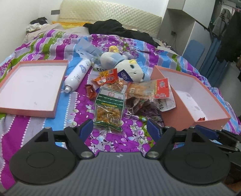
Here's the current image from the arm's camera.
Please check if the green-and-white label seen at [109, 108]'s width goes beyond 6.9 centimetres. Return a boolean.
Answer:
True
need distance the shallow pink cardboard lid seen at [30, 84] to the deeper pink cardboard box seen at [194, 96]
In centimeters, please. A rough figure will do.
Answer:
84 centimetres
